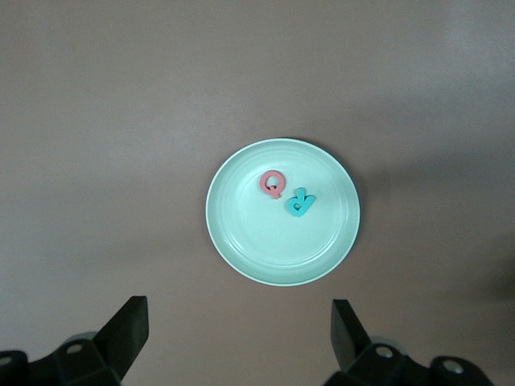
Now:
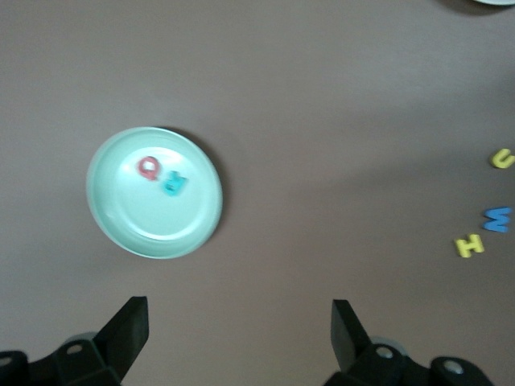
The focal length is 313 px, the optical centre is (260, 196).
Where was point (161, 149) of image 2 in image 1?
[287, 162]
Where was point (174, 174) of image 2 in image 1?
[302, 191]
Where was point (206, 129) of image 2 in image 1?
[342, 138]
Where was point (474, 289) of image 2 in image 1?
out of view
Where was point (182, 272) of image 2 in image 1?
[304, 300]
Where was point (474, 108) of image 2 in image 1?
out of view
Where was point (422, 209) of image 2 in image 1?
out of view
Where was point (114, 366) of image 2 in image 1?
on the gripper
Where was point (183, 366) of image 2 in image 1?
out of view
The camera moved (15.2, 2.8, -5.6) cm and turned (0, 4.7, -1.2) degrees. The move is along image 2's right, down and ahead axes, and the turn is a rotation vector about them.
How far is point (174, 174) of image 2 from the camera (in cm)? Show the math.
In image 1: (302, 191)
Lens distortion: small
Without the rotation = (302, 191) rotated by (0, -4.7, 1.2) degrees = (276, 192)
Parallax in x = 276 - 174 = 102 px
Pixels from centre = 276 - 260 = 16 px
Depth = (focal length * move right - pixels from centre * move ahead) / parallax = (313 * 15.2 - 16 * (-5.6)) / 102 = (4757.6 - (-89.6)) / 102 = 4847.2 / 102 = 47.5 cm
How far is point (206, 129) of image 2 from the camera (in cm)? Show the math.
In image 1: (342, 138)
Lens distortion: small
Without the rotation = (342, 138) rotated by (0, -4.7, 1.2) degrees = (316, 140)
Parallax in x = 316 - 206 = 110 px
Pixels from centre = 316 - 260 = 56 px
Depth = (focal length * move right - pixels from centre * move ahead) / parallax = (313 * 15.2 - 56 * (-5.6)) / 110 = (4757.6 - (-313.6)) / 110 = 5071.2 / 110 = 46.1 cm
